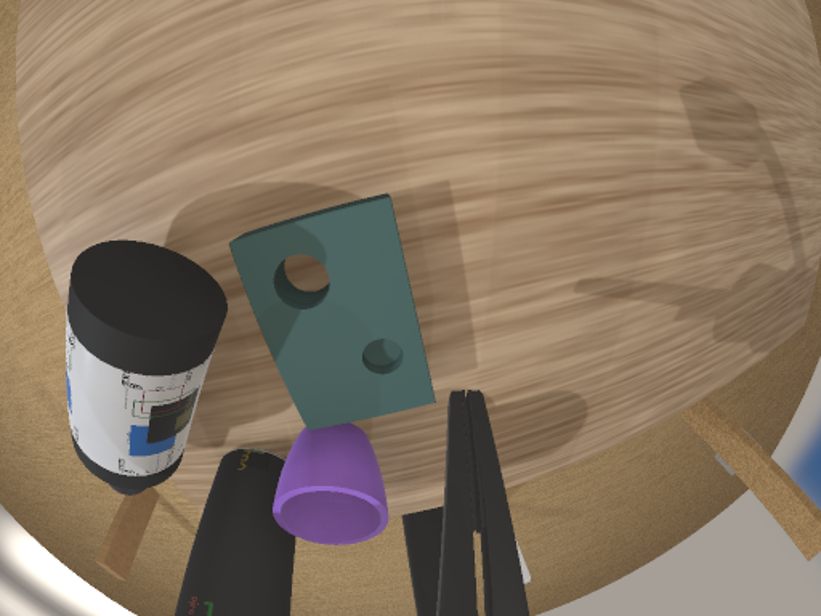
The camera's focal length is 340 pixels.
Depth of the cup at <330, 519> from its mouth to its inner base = 0.043 meters
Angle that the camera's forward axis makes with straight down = 24°
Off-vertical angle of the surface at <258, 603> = 0°
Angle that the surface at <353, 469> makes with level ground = 87°
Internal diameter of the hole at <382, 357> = 0.017 meters
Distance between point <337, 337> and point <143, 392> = 0.077 meters
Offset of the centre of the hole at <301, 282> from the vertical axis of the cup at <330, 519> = 0.103 meters
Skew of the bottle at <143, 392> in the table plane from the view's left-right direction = 57°
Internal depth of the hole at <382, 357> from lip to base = 0.007 meters
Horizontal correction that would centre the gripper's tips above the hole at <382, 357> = 0.025 meters
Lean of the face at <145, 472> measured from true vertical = 48°
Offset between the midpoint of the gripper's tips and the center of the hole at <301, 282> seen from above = 0.059 meters
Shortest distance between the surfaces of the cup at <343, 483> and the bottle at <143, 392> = 0.049 meters
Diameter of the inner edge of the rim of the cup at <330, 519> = 0.047 meters
